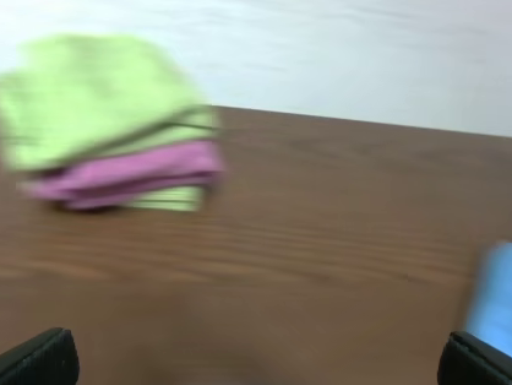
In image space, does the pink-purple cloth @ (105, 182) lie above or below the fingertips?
above
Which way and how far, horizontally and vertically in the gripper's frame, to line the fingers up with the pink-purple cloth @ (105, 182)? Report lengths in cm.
left by 11.7 cm, then down by 4.7 cm
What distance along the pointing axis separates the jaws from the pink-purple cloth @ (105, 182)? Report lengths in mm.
220 mm
